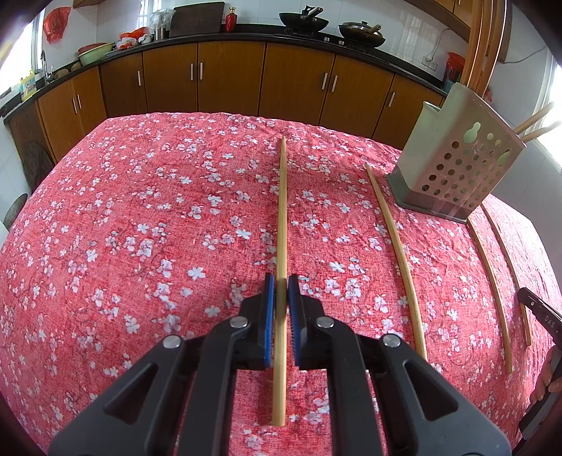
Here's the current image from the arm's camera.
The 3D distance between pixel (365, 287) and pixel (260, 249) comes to 77 millimeters.
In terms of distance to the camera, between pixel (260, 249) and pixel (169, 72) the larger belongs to pixel (169, 72).
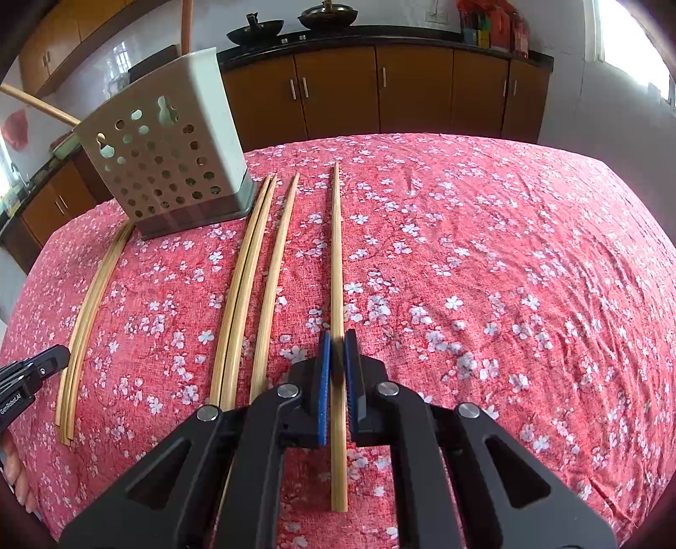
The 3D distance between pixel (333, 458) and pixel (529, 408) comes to 100 millimeters.
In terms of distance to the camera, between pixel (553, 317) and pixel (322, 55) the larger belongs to pixel (322, 55).
